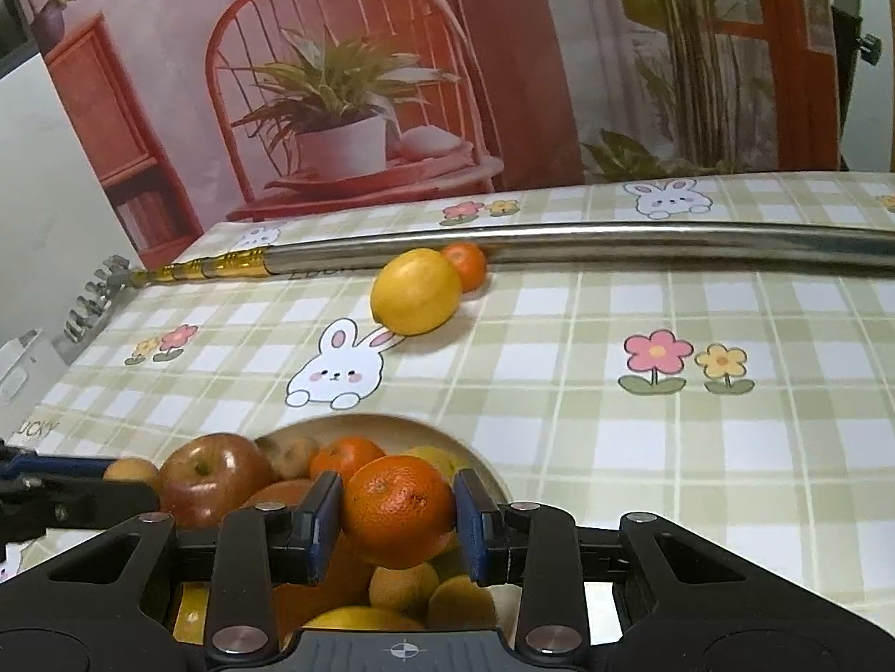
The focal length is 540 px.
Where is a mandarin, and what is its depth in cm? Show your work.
Location: (396, 502)
Opposite edges: (397, 455), (397, 569)
Size in pixels = 569 - 455 = 114 px
True size ≈ 2.9 cm
Depth = focal length · true size / size in pixels = 540 · 2.9 / 114 = 13.7 cm
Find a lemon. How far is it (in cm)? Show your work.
Location: (416, 292)
Opposite edges: (374, 320), (453, 267)
Size in pixels = √((453 - 374)² + (320 - 267)²) = 95 px
True size ≈ 6.3 cm
Depth = focal length · true size / size in pixels = 540 · 6.3 / 95 = 35.8 cm
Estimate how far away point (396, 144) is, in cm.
73.1
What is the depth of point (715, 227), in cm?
32.0
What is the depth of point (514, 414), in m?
0.291
